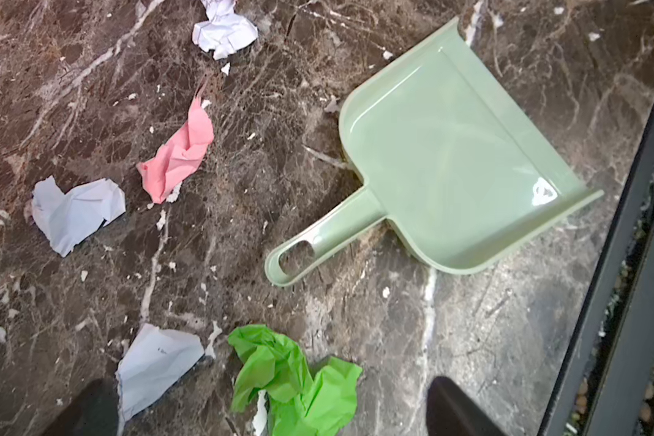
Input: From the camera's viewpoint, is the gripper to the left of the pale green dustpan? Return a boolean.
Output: true
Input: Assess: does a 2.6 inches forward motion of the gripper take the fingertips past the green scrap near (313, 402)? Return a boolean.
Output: false
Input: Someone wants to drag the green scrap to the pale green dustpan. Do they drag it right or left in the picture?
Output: right
